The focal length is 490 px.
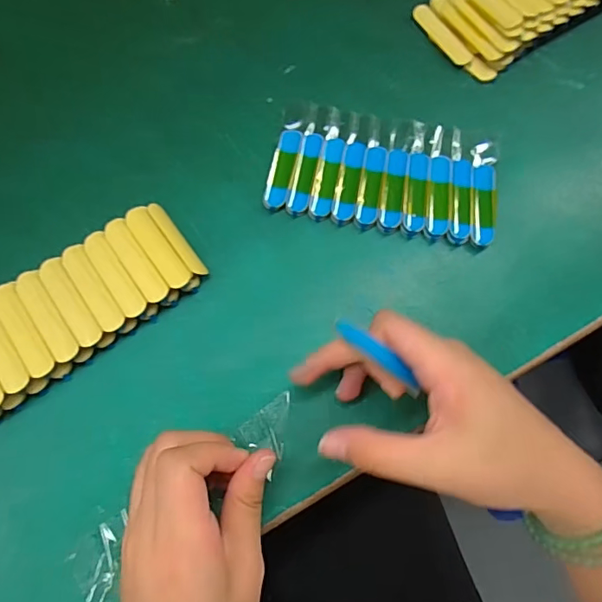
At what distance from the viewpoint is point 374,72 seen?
1.221 ft

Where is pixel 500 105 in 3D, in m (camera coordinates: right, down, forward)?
(0.147, -0.144, 0.363)

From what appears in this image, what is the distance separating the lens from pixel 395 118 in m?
0.358

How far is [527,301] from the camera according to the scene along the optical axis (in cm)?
32.3

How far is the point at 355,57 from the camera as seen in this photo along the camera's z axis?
14.78 inches

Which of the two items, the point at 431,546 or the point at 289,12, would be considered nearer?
the point at 289,12

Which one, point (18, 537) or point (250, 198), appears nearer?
point (18, 537)

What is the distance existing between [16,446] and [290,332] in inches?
6.85

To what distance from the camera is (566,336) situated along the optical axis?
0.314m

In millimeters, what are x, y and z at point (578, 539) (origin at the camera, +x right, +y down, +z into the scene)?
(130, 112, 232)

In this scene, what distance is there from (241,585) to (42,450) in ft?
0.478

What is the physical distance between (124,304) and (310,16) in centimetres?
26.6

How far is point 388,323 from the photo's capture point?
0.240m

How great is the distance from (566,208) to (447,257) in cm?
9.2

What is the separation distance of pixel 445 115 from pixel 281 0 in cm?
16.1

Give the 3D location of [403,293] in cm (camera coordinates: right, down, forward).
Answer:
(6.7, -0.5, 32.1)

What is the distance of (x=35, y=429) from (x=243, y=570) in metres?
0.154

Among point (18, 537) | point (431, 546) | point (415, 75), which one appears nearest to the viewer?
point (18, 537)

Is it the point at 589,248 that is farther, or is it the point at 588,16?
the point at 588,16

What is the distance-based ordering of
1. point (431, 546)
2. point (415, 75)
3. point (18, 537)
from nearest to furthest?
point (18, 537) < point (415, 75) < point (431, 546)

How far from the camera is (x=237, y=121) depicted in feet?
1.181

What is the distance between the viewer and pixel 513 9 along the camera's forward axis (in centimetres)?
35.6

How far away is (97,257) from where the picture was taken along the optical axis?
30.9cm
